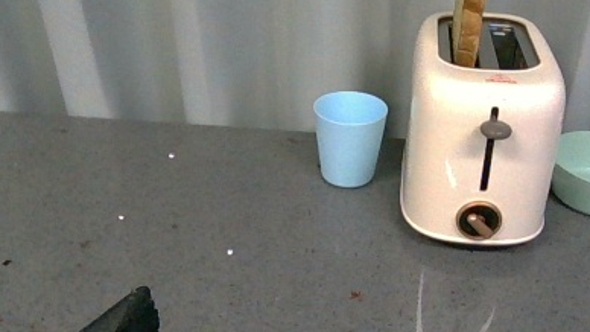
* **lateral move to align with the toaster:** right by 9.9 centimeters
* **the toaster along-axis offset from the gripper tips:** 36.9 centimeters
